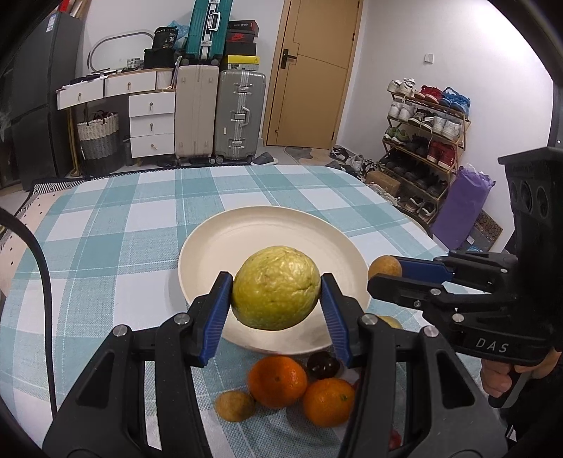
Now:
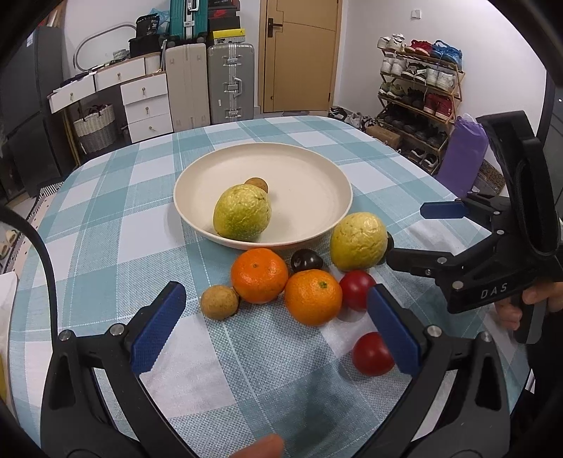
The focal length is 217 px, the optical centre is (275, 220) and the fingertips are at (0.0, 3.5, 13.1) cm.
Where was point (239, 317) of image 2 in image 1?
[254, 418]
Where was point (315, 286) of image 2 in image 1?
[336, 399]
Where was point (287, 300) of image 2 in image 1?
[306, 408]
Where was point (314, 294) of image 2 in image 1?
[335, 406]
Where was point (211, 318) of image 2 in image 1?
[227, 421]
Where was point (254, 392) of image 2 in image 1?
out of view
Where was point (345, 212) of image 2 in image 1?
[365, 306]
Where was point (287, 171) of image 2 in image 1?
[300, 242]
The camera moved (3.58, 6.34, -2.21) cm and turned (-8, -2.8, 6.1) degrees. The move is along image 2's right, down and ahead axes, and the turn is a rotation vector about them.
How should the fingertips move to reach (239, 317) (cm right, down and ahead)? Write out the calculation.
Match in image 1: (254, 418)
Lens distortion: too large to triangulate
Estimated depth ≈ 16.9 cm
Right of the camera ≈ -3.1 cm
Down from the camera ≈ 8.2 cm
Offset = (right, down, depth) − fingertips = (-3.1, 8.2, 16.9) − (0.0, 3.5, 13.1) = (-3.1, 4.7, 3.8) cm
Between the fingers? no
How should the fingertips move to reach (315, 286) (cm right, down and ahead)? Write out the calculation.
Match in image 1: (336, 399)
Lens distortion: too large to triangulate
Estimated depth ≈ 15.6 cm
Right of the camera ≈ 3.0 cm
Down from the camera ≈ 5.0 cm
Offset = (right, down, depth) − fingertips = (3.0, 5.0, 15.6) − (0.0, 3.5, 13.1) = (3.0, 1.5, 2.5) cm
Between the fingers? no
